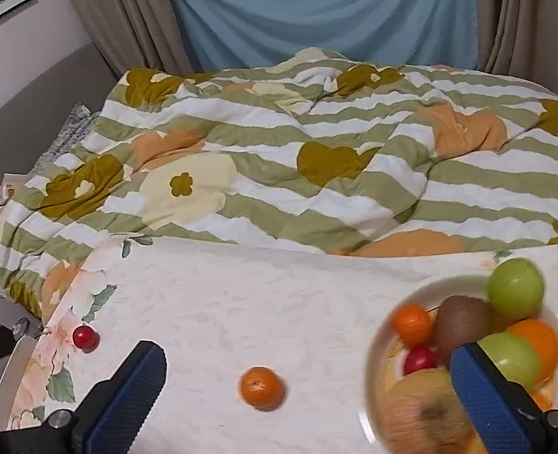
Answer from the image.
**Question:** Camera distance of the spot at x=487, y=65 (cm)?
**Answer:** 103.5

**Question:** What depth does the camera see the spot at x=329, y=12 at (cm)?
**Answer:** 122.0

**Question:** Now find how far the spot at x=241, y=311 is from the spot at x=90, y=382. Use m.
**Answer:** 0.216

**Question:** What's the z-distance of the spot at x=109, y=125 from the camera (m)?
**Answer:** 1.089

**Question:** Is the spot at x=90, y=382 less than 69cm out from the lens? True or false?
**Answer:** true

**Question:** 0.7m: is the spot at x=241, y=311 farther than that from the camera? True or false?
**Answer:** false

